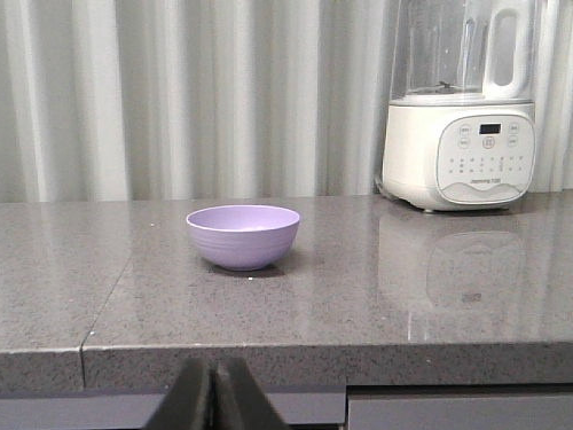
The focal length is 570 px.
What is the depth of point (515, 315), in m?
0.52
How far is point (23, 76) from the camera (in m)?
1.06
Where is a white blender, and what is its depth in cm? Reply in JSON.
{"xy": [461, 142], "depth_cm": 84.3}
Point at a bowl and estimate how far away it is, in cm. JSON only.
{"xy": [242, 237], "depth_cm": 60.8}
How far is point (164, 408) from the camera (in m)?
0.09
